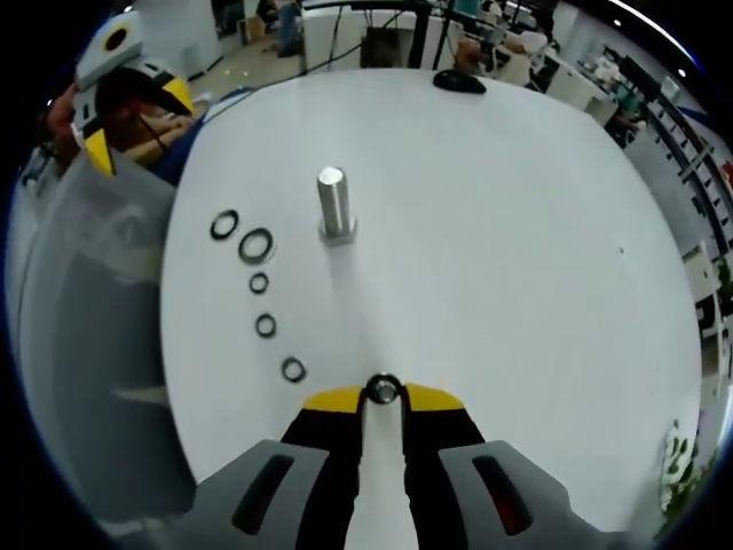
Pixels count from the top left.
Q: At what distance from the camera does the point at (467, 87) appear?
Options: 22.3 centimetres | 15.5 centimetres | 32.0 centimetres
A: 32.0 centimetres
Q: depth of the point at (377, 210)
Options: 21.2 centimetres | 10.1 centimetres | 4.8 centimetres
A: 21.2 centimetres
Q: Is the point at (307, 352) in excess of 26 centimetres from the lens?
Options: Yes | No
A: No
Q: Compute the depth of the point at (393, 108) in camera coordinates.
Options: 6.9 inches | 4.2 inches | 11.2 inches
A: 11.2 inches
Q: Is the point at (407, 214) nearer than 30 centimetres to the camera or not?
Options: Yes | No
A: Yes
